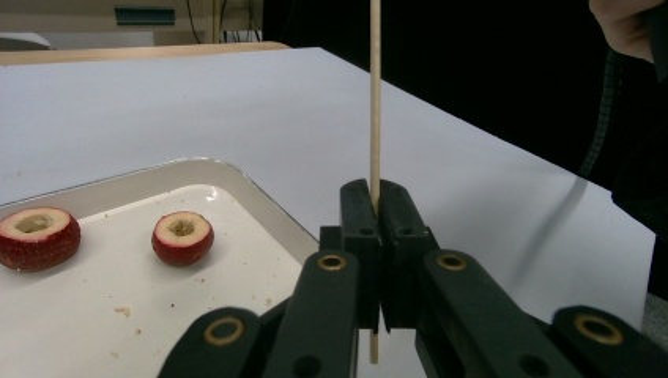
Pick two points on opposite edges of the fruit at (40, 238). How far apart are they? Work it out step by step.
Actual span ≈ 3.0 cm
Edges: (40, 208), (40, 270)
Span in the image = 270 − 208 = 62 px
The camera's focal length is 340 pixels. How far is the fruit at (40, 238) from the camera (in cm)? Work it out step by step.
Distance = focal length × actual span ÷ span in the image = 340 × 3.0 ÷ 62 = 16.5 cm
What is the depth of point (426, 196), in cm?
28.7
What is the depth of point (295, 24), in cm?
104.3
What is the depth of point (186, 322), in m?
0.155
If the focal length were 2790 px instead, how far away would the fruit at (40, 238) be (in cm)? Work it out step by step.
Distance = focal length × actual span ÷ span in the image = 2790 × 3.0 ÷ 62 = 135.0 cm
